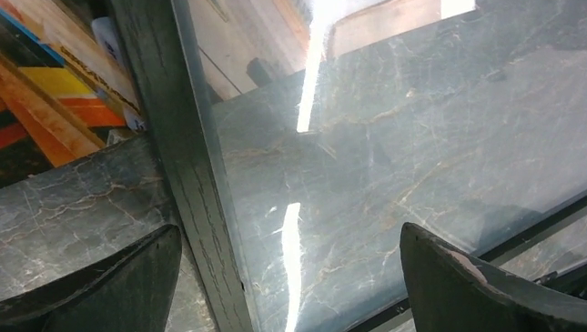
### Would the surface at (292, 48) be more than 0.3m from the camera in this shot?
no

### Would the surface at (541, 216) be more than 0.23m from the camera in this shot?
yes

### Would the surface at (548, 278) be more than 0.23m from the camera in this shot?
yes

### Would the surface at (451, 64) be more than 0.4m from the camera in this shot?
no

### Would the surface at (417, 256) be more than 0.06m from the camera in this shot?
yes

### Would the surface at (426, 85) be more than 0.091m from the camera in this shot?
yes

